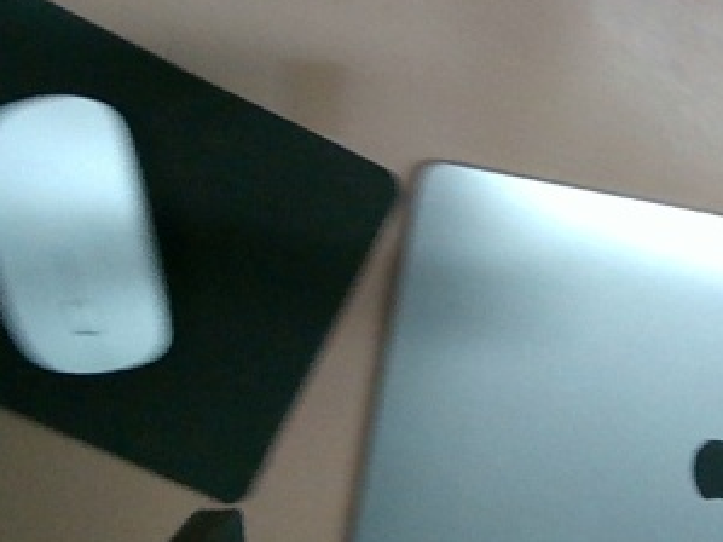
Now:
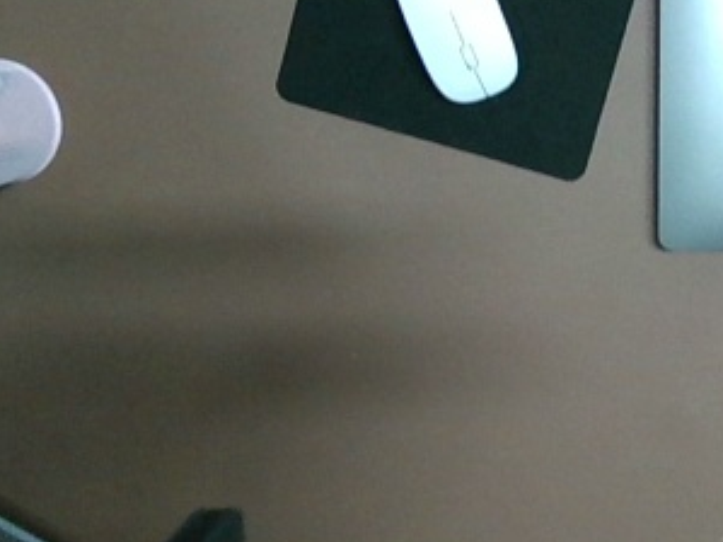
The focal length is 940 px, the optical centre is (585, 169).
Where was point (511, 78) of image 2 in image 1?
[149, 351]
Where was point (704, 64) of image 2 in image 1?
[451, 381]
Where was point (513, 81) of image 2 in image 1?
[152, 355]
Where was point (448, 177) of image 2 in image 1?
[28, 476]
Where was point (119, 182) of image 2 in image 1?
out of view
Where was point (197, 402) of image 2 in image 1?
out of view
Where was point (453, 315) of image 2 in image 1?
out of view
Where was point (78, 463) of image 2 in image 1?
out of view
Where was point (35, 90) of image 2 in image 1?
out of view
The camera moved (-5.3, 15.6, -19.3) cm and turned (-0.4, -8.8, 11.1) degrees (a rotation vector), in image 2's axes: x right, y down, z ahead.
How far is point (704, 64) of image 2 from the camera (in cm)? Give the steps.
Match in image 1: (451, 381)
Lens distortion: small
With the camera's turn undone = (451, 381) rotated by (0.4, 8.8, -11.1) degrees = (638, 381)
Disparity in y = 381 - 64 = 317 px
Pixels from centre = 381 - 169 = 212 px
Depth = (focal length × move down - pixels from centre × move ahead) / disparity = (940 × 15.6 - 212 × (-19.3)) / 317 = (14664 - (-4091.6)) / 317 = 18755.6 / 317 = 59.2 cm
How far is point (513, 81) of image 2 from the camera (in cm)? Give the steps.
Match in image 1: (152, 355)
Lens distortion: small
With the camera's turn undone = (152, 355) rotated by (0.4, 8.8, -11.1) degrees = (356, 401)
Disparity in y = 401 - 81 = 320 px
Pixels from centre = 401 - 169 = 232 px
Depth = (focal length × move down - pixels from centre × move ahead) / disparity = (940 × 15.6 - 232 × (-19.3)) / 320 = (14664 - (-4477.6)) / 320 = 19141.6 / 320 = 59.8 cm
